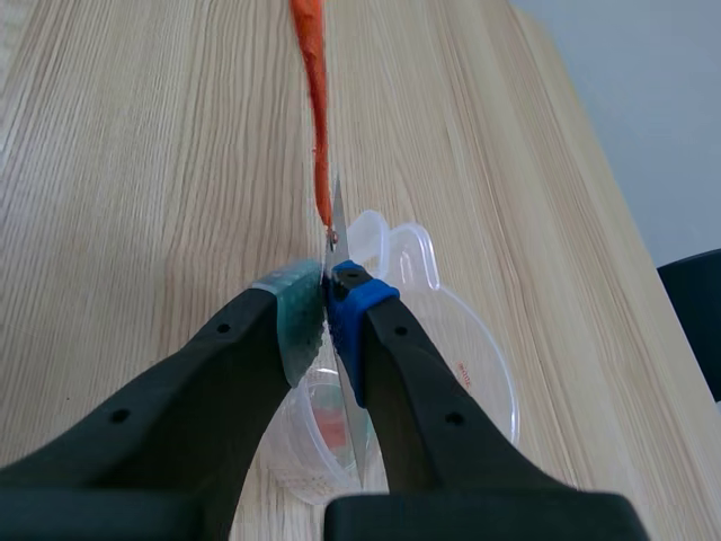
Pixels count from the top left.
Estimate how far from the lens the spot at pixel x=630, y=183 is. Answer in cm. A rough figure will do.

It's 85 centimetres away.

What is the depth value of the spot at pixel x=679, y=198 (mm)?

Somewhere near 811 millimetres.

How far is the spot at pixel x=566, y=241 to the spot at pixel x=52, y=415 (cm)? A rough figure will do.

Close to 40 centimetres.

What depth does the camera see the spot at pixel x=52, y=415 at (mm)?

176 millimetres, roughly.

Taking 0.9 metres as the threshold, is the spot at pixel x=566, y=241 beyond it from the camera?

No.

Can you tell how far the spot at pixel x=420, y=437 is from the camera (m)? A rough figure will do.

About 0.06 metres.

